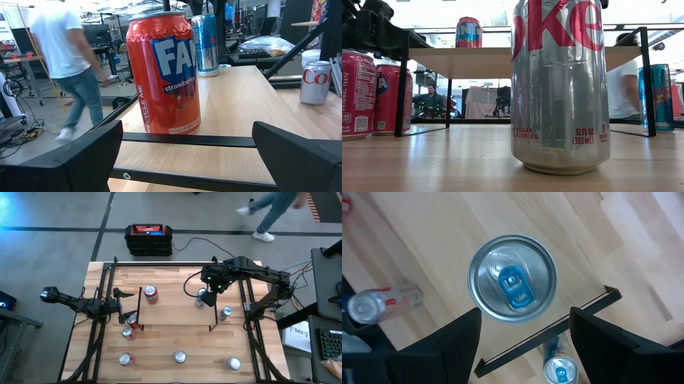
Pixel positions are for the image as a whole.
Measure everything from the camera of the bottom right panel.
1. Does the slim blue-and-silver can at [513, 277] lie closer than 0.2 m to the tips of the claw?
yes
